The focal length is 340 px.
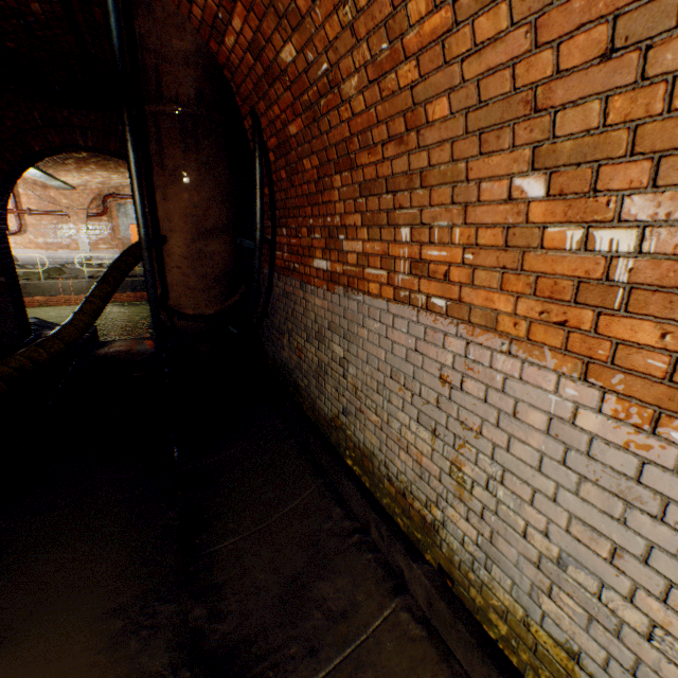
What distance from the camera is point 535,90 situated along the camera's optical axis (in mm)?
1176

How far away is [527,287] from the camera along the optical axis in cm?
139

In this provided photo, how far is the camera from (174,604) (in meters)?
2.64

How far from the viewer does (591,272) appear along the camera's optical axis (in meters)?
1.17

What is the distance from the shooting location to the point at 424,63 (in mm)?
1503

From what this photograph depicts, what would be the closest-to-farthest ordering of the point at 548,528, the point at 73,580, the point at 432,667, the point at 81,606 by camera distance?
the point at 548,528
the point at 432,667
the point at 81,606
the point at 73,580

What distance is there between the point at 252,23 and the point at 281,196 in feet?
4.84

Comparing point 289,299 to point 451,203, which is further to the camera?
point 289,299

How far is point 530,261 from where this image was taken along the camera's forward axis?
1356 mm

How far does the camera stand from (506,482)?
163 centimetres

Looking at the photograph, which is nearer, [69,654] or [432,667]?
[432,667]

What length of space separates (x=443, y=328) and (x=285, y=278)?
2.65 metres

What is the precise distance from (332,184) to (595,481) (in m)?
2.41

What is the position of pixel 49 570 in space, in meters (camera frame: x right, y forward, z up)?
(-2.45, 2.87, -1.96)

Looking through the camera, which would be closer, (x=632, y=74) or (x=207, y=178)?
(x=632, y=74)

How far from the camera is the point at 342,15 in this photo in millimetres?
1723

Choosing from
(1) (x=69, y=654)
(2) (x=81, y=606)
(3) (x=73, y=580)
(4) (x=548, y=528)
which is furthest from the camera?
(3) (x=73, y=580)

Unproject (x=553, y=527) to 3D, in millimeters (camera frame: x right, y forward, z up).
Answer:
(913, 1443, -801)

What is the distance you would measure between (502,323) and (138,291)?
20.4 m

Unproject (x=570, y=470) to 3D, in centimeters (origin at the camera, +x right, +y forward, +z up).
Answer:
(92, 135, -52)

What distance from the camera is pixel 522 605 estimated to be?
1634mm

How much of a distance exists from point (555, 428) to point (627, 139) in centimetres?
102

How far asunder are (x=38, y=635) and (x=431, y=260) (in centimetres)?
371
